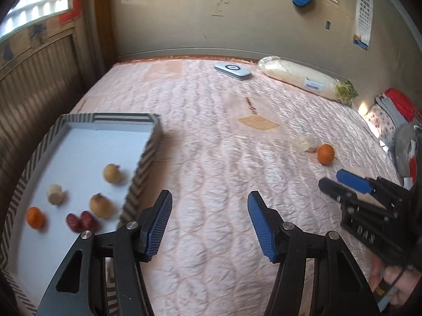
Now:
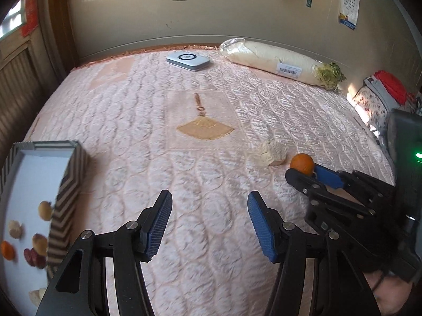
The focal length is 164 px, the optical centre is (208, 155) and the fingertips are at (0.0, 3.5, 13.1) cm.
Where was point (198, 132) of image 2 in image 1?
[254, 124]
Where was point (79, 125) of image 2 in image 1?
[142, 108]
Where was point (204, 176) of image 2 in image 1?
[264, 153]
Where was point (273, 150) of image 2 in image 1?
[309, 140]
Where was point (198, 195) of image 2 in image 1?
[262, 165]
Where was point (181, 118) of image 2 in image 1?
[239, 113]
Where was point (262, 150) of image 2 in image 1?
[300, 140]
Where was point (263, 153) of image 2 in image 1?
[301, 142]
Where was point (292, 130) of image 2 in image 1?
[318, 130]
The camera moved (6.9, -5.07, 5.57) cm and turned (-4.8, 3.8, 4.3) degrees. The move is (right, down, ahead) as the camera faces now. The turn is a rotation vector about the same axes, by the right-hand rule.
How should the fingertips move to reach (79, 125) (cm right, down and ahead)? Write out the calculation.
In image 1: (142, 108)
Lens distortion: too large to triangulate
Estimated depth ≈ 21.1 cm
Right of the camera ≈ -22.0 cm
Down from the camera ≈ -5.1 cm
From the fingertips = (right, down, depth) − fingertips = (-22.0, -5.1, 21.1) − (0.0, 3.5, 13.1) = (-22.0, -8.6, 8.0) cm
If I closed now, would that point be between the fingertips? no
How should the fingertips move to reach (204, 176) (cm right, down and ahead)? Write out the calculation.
In image 1: (264, 153)
Lens distortion: small
Without the rotation = (264, 153) rotated by (4.8, -3.8, -4.3) degrees = (252, 136)
Disparity in x = 252 − 204 = 48 px
Pixels from centre = 252 − 208 = 44 px
Depth = (focal length × move right − pixels from centre × move ahead) / disparity = (164 × 6.9 − 44 × 5.57) / 48 = (1131.6 − 245.08) / 48 = 886.52 / 48 = 18.5 cm
Right of the camera = (x − centre x) × depth / focal length = (204 − 208) × 18.5 / 164 = -0.5 cm
Down from the camera = (y − centre y) × depth / focal length = (176 − 155) × 18.5 / 164 = 2.4 cm
From the fingertips = (right, down, depth) − fingertips = (-0.5, 2.4, 18.5) − (0.0, 3.5, 13.1) = (-0.5, -1.1, 5.4) cm
If I closed now, would that point be between the fingertips? no
